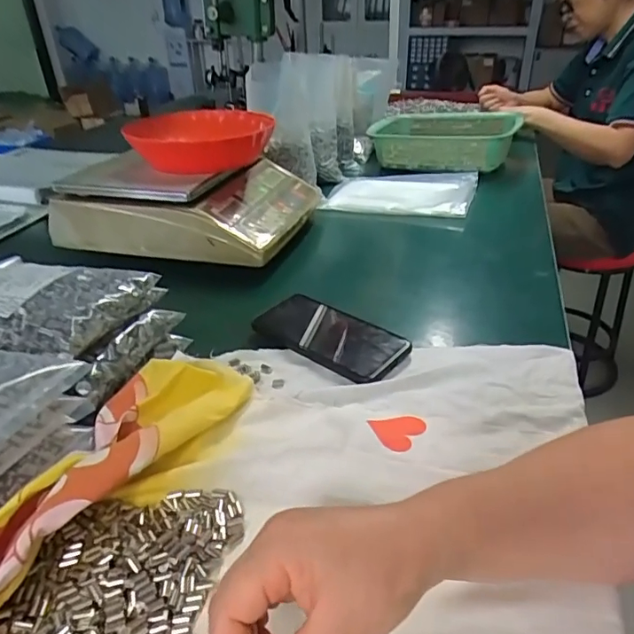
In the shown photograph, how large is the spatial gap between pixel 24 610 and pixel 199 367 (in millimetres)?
204

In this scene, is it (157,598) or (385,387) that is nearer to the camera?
(157,598)

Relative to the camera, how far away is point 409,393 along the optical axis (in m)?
0.456

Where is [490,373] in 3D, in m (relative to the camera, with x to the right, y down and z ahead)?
(0.163, 0.054, 0.474)

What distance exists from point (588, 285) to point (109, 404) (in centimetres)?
162.4

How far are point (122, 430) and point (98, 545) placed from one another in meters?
0.085

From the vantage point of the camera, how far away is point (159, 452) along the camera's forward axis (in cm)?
37.0

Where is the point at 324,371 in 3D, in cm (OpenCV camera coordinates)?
(0.7, 5.4, 49.4)

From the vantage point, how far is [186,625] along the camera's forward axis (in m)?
0.291

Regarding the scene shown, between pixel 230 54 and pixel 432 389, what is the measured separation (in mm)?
1308

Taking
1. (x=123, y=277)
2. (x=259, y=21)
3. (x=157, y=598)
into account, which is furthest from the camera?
(x=259, y=21)

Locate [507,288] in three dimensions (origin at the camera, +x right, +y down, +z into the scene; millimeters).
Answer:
(233, -34, 620)

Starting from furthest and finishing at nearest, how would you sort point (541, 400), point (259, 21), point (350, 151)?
point (259, 21), point (350, 151), point (541, 400)

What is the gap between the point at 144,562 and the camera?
0.319m

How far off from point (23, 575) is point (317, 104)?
39.69 inches

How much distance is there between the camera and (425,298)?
1.980 feet

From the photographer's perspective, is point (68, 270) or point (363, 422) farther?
point (68, 270)

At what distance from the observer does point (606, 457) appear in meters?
0.297

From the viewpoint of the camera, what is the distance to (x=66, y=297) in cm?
43.9

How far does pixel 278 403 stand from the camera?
1.452ft

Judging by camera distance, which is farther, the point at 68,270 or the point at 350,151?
the point at 350,151

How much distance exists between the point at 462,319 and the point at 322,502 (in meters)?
0.285

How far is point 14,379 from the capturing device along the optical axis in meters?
0.345
